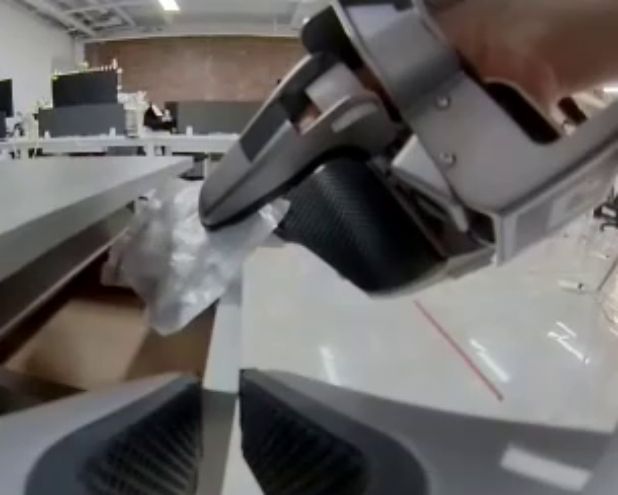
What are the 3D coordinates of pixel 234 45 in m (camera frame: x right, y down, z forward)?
(-1.042, -3.286, 4.275)

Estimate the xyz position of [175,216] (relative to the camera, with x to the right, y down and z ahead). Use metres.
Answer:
(-0.084, -0.020, 0.180)

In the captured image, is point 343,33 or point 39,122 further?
point 39,122

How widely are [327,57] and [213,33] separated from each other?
5.412 metres

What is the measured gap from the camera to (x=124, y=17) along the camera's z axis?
134.89 inches

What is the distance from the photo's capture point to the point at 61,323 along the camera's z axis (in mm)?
192

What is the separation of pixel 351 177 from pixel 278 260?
1.846 meters

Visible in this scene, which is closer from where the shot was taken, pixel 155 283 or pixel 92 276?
pixel 155 283

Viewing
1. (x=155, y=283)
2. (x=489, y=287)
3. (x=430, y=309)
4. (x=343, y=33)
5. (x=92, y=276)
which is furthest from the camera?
(x=489, y=287)

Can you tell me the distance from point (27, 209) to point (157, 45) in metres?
5.563

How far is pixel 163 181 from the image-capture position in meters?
0.201

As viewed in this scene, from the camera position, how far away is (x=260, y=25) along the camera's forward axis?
4.271m

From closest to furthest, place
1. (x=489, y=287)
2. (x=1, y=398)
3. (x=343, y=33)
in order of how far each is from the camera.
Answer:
(x=1, y=398)
(x=343, y=33)
(x=489, y=287)

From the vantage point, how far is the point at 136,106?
6.527 ft

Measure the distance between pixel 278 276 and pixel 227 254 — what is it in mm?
1613

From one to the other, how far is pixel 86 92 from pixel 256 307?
7.138ft

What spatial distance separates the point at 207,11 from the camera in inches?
154.54

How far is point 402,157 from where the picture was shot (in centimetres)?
11.0

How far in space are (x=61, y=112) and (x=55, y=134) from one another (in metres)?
0.201

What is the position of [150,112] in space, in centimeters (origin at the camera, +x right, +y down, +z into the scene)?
(-120.5, -109.0, 205.5)

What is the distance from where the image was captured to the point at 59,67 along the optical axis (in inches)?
129.69

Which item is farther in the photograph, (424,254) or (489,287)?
(489,287)

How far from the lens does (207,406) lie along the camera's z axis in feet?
0.330
